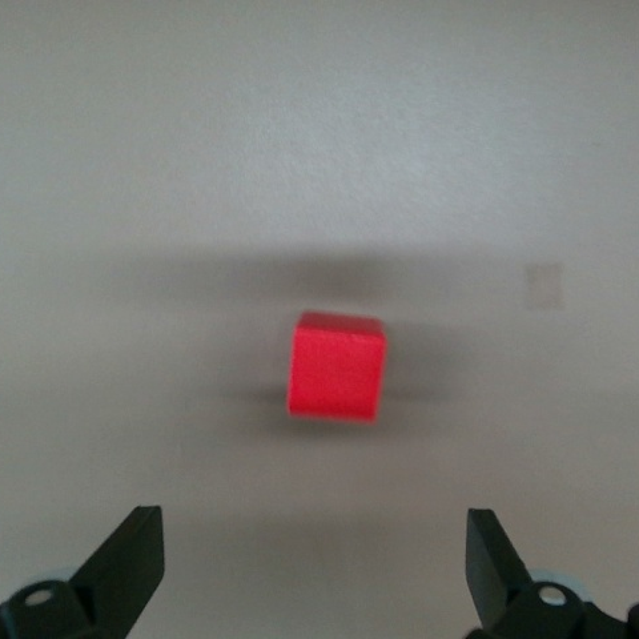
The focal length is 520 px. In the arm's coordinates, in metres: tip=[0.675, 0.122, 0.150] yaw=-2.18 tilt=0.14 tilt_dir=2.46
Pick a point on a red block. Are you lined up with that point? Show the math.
Red block: at (337, 349)
Spot straight below the gripper: (331, 392)
Offset right in the picture ≈ 0.004 m
Offset up in the picture ≈ 0.024 m
Picture right, in the arm's axes = (cos(yaw), sin(yaw)) = (cos(-2.18), sin(-2.18)) = (-0.572, -0.820)
Picture up, in the arm's axes = (-sin(yaw), cos(yaw)) = (0.820, -0.572)
Move = offset right × picture right + offset up × picture up = 0.004 × (-0.572, -0.820) + 0.024 × (0.820, -0.572) = (0.017, -0.017) m
Goal = tip + move = (0.675, 0.122) + (0.017, -0.017) = (0.692, 0.105) m
Distance to move = √(0.017² + (-0.017)²) = 0.024 m
Lined up (within 0.02 m)? 0.024 ≥ 0.02, so no
